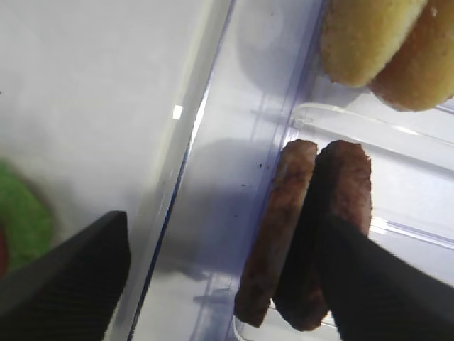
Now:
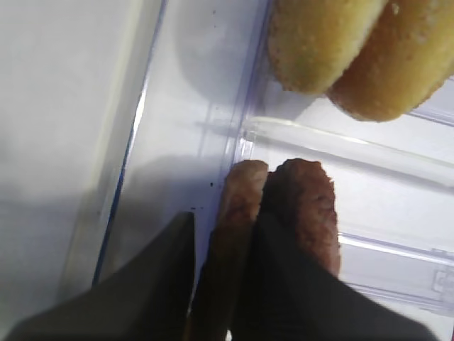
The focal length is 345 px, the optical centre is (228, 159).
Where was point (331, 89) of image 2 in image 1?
[374, 81]
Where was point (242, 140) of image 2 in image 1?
[290, 128]
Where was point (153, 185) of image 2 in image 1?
[211, 162]
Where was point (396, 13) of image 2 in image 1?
[434, 16]
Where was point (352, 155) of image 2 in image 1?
[393, 147]
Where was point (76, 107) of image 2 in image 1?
[152, 92]
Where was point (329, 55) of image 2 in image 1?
[373, 49]
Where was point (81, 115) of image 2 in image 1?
[156, 99]
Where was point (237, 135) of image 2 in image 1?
[287, 121]
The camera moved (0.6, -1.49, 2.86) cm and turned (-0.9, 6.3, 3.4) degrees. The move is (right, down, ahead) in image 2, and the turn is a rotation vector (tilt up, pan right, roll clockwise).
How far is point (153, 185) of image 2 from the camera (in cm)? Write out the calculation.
Same point in image 1: (211, 162)
Lens distortion: small
With the camera's turn undone = (211, 162) rotated by (0.9, -6.3, -3.4) degrees = (173, 159)
Disparity in y = 159 − 185 = -26 px
Pixels from centre = 159 − 159 = 0 px
Depth = (focal length × move down − pixels from centre × move ahead) ÷ disparity = (345 × (-1.49) − 0 × 2.86) ÷ (-26) = (-514.05 − 0) ÷ (-26) = -514.05 ÷ (-26) = 19.8 cm
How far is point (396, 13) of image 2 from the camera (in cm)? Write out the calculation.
Same point in image 1: (434, 16)
Lens distortion: small
With the camera's turn undone = (434, 16) rotated by (0.9, -6.3, -3.4) degrees = (378, 7)
Disparity in x = 378 − 396 = -18 px
Pixels from centre = 378 − 228 = 150 px
Depth = (focal length × move right − pixels from centre × move ahead) ÷ disparity = (345 × 0.6 − 150 × 2.86) ÷ (-18) = (207 − 429) ÷ (-18) = -222 ÷ (-18) = 12.3 cm
